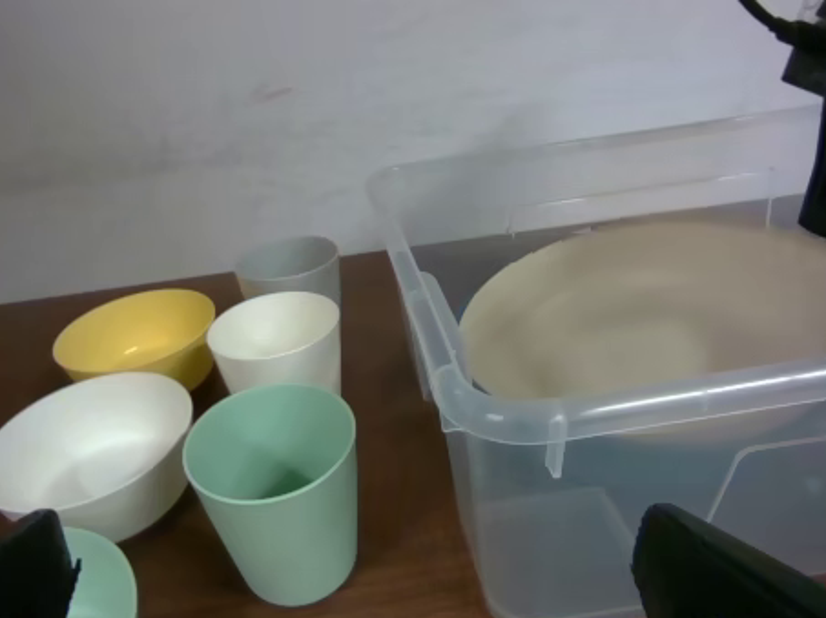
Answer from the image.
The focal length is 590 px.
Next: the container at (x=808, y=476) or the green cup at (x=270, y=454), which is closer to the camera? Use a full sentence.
Depth-wise, of the container at (x=808, y=476) and the green cup at (x=270, y=454), the nearer is the container.

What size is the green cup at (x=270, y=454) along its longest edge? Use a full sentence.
Measured along its longest side, the green cup at (x=270, y=454) is about 0.097 m.

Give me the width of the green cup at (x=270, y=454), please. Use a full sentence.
The width of the green cup at (x=270, y=454) is 0.064 m.

